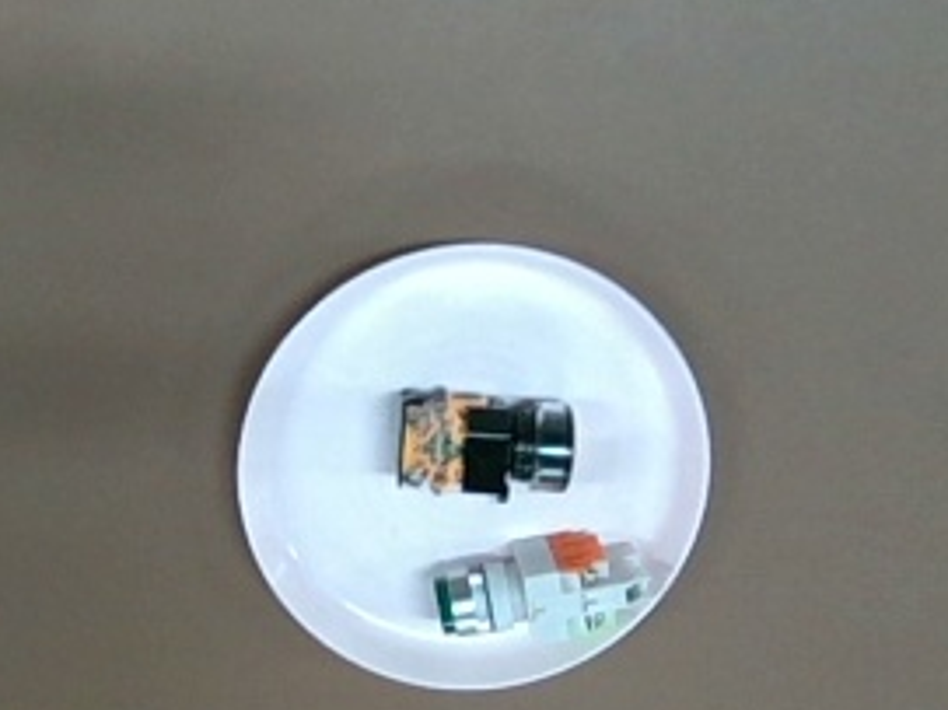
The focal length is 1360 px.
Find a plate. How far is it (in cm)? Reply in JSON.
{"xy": [470, 316], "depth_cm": 52.4}
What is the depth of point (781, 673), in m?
0.57
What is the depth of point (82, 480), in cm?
54.9
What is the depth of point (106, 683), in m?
0.57
